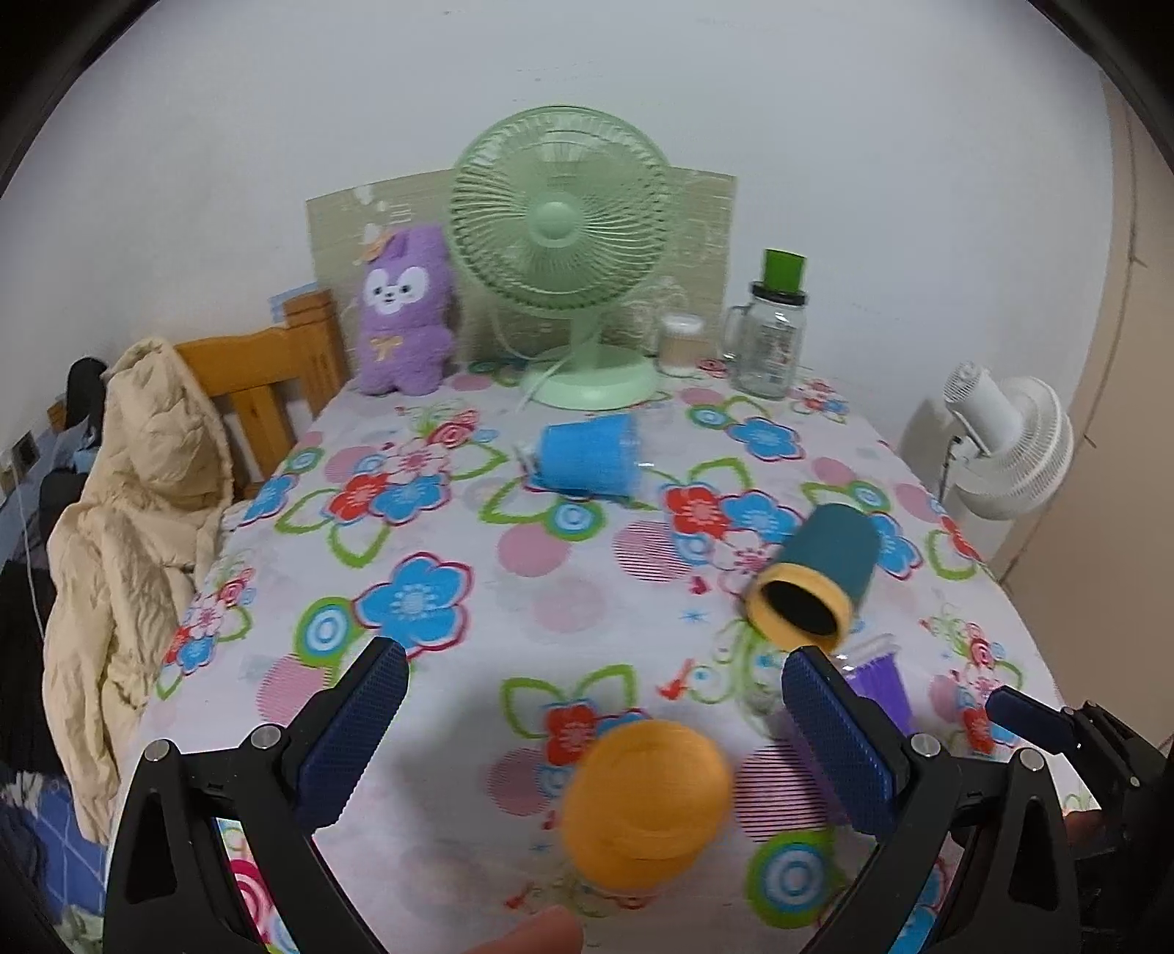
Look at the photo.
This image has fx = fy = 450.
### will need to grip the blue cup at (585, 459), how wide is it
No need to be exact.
3 inches

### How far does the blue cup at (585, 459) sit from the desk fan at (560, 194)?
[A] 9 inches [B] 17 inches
A

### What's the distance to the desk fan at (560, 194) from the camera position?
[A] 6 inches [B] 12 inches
B

